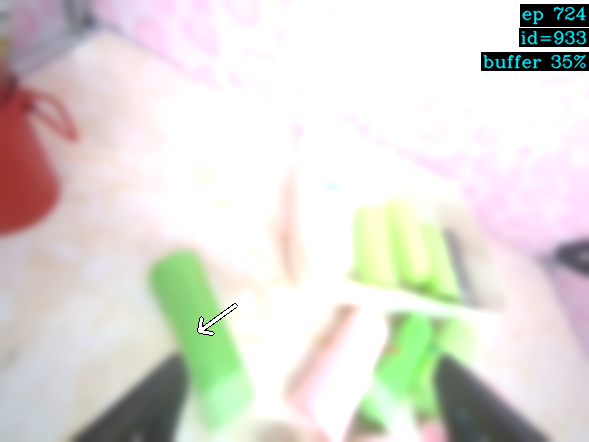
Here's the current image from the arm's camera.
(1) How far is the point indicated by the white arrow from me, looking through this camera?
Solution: 0.225m
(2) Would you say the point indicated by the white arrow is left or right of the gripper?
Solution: left
